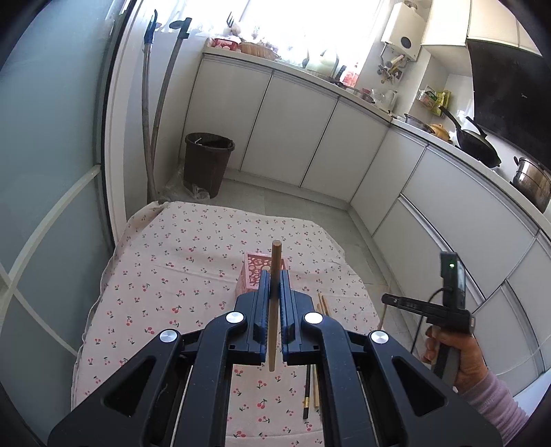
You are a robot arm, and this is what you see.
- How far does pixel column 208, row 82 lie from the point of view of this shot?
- I'd say 92.1 centimeters.
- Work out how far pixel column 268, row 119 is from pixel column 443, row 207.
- Close to 100.4 centimeters.
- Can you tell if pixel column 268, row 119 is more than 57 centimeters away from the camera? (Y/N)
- Y
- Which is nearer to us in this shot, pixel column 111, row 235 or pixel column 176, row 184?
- It looks like pixel column 111, row 235 is nearer.
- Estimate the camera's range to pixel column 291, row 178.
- 134.2 centimeters from the camera.
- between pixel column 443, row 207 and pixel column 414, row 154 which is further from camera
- Farther: pixel column 414, row 154
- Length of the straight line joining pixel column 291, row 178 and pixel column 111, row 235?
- Somewhere around 113.4 centimeters.
